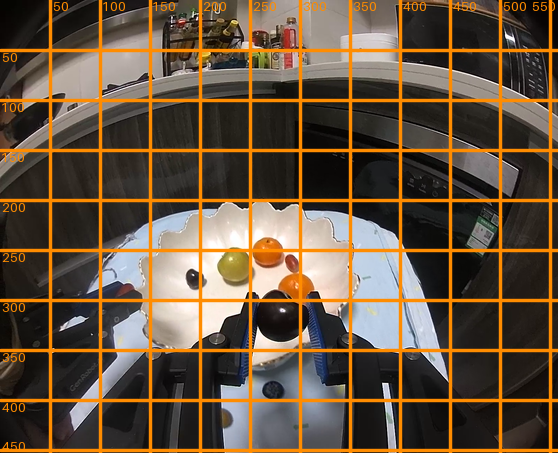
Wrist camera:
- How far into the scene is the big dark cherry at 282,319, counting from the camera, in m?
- roughly 0.100 m
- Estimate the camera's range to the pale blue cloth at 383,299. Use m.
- roughly 0.270 m
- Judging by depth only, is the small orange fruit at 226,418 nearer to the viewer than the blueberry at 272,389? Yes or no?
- yes
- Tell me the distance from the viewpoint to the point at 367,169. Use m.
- roughly 0.441 m
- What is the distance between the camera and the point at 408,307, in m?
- roughly 0.248 m
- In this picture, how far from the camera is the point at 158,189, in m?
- roughly 0.504 m
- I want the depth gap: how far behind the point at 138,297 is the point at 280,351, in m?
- roughly 0.050 m
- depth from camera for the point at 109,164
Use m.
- roughly 0.387 m
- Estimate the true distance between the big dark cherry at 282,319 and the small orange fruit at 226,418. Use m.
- roughly 0.152 m
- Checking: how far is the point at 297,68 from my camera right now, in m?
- roughly 0.429 m
